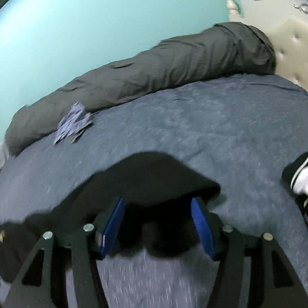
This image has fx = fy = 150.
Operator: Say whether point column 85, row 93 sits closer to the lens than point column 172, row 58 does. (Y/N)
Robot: N
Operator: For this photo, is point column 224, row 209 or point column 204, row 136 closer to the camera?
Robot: Point column 224, row 209
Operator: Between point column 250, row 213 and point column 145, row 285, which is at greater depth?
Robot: Point column 250, row 213
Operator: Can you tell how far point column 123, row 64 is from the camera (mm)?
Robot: About 627 mm
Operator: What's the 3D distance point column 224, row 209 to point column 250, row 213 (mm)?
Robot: About 45 mm
